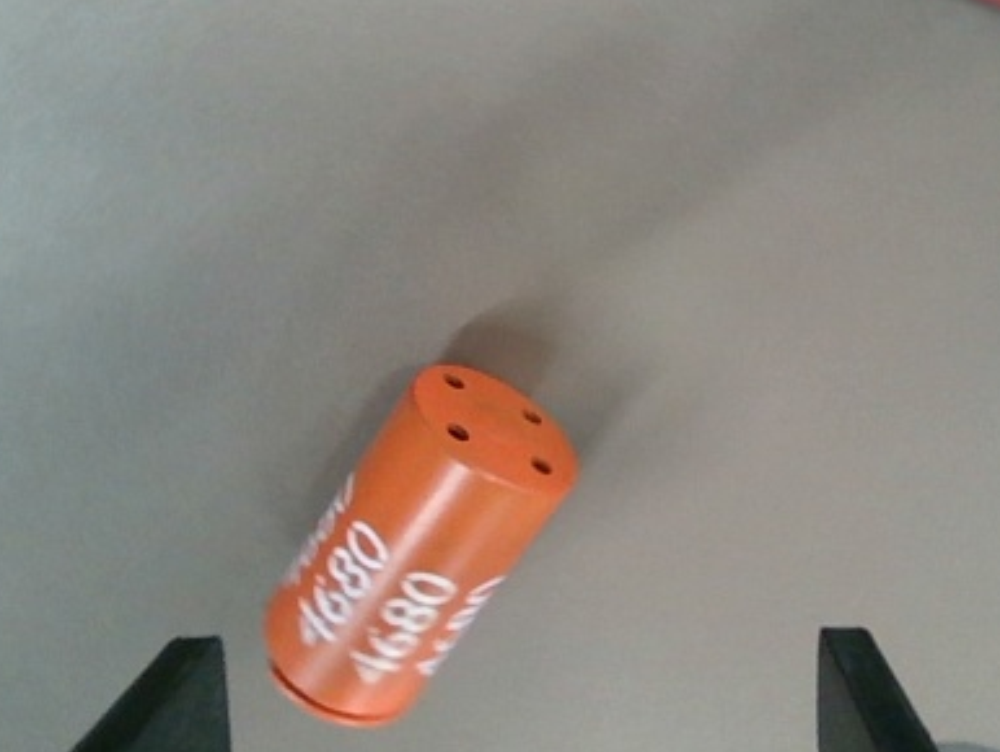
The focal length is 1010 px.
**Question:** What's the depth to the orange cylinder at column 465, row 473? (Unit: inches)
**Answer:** 8.5 inches

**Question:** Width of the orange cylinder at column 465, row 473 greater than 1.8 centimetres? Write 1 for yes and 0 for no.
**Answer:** 1

